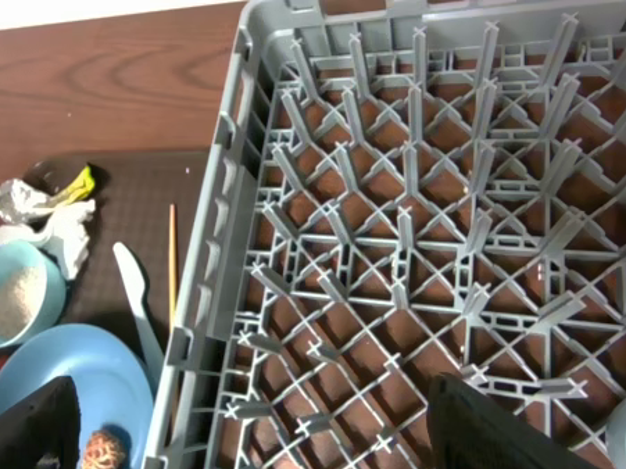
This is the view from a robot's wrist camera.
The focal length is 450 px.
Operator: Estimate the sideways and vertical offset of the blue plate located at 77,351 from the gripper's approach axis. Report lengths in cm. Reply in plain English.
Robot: In gripper coordinates, pointing the fingers straight at the blue plate located at 77,351 calls for a shift of 18.6 centimetres to the left and 21.7 centimetres down.
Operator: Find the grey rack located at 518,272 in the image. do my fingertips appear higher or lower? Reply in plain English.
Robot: In the image, the fingertips appear lower than the grey rack located at 518,272.
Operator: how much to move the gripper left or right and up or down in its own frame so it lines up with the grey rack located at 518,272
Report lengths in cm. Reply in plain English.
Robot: The sideways and vertical offset from the gripper's axis to the grey rack located at 518,272 is 20.7 centimetres to the right and 9.5 centimetres down.
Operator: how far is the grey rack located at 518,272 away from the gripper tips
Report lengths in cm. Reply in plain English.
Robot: The separation between the fingertips and the grey rack located at 518,272 measures 33.6 centimetres.
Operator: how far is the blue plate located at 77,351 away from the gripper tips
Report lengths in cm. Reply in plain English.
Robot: The separation between the fingertips and the blue plate located at 77,351 measures 41.4 centimetres.
